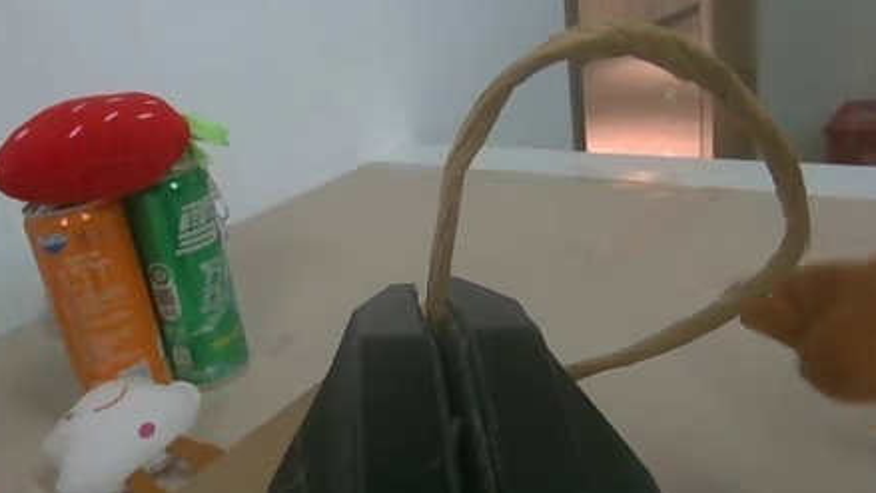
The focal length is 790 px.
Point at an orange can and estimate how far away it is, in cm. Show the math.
Pixel: (92, 292)
Endpoints: (52, 307), (143, 279)
Apparent size = √((143 − 52)² + (307 − 279)²) = 95 px
Actual size ≈ 5.6 cm
Distance = focal length × actual size / apparent size = 790 × 5.6 / 95 = 46.6 cm
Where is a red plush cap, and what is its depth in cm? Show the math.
Pixel: (88, 144)
Endpoints: (83, 98), (97, 199)
Apparent size = √((97 − 83)² + (199 − 98)²) = 102 px
Actual size ≈ 5.9 cm
Distance = focal length × actual size / apparent size = 790 × 5.9 / 102 = 45.7 cm
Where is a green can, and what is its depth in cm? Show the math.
Pixel: (190, 272)
Endpoints: (148, 285), (229, 263)
Apparent size = √((229 − 148)² + (285 − 263)²) = 84 px
Actual size ≈ 5.4 cm
Distance = focal length × actual size / apparent size = 790 × 5.4 / 84 = 50.8 cm
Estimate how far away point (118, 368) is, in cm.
47.6
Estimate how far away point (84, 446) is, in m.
0.414
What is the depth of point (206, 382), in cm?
51.2
